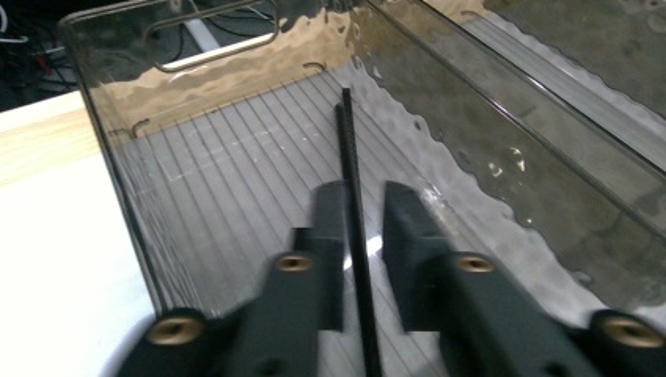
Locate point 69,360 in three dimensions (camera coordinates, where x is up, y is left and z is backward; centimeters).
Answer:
(-8.0, 12.2, -15.7)

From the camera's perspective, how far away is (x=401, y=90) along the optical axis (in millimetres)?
204

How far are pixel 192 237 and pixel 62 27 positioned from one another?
4.86 inches

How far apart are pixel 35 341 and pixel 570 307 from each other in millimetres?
257

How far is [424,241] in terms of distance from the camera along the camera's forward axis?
0.07m

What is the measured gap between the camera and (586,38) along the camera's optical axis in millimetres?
272

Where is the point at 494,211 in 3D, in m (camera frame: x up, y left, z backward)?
(-0.012, -0.085, -0.180)

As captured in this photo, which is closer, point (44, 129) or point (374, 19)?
point (374, 19)

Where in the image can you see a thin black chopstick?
(354, 201)

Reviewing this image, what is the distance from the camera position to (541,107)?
164mm

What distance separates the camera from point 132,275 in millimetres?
180

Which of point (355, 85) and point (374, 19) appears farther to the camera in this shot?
point (355, 85)

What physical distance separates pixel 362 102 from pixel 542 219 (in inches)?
5.55

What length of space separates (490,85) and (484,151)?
0.133 ft

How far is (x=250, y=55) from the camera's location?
0.782 ft

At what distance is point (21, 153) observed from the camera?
0.728 feet

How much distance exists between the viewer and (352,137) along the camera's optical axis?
0.23 metres

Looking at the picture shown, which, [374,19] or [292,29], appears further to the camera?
[292,29]
